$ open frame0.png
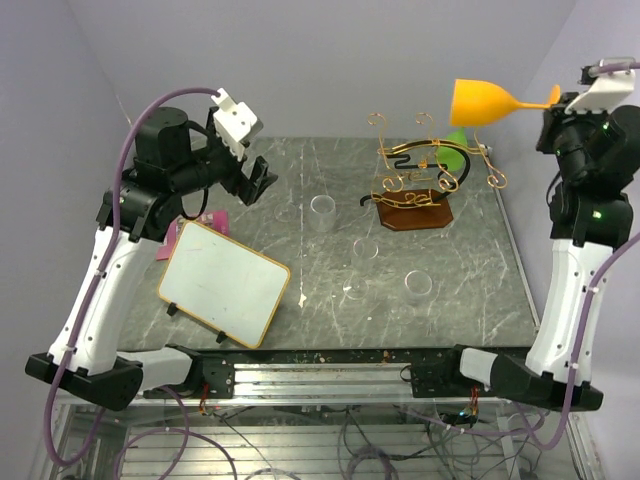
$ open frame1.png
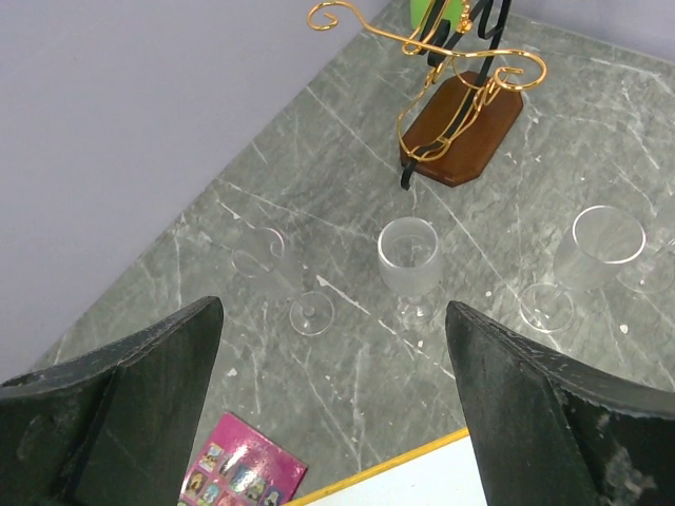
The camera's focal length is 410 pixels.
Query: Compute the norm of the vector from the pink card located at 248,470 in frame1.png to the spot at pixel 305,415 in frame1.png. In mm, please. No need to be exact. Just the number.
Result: 95
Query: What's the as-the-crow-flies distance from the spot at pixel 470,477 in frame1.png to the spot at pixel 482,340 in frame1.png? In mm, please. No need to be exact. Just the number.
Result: 317
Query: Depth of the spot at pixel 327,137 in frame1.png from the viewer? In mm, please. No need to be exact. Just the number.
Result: 710
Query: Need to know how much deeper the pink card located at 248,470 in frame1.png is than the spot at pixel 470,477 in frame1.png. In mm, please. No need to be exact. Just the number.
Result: 145
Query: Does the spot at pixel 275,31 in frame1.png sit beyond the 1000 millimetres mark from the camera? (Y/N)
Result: N
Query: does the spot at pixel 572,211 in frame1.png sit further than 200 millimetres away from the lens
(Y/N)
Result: Y
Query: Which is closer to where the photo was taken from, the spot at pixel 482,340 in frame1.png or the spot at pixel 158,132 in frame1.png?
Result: spot at pixel 482,340 in frame1.png
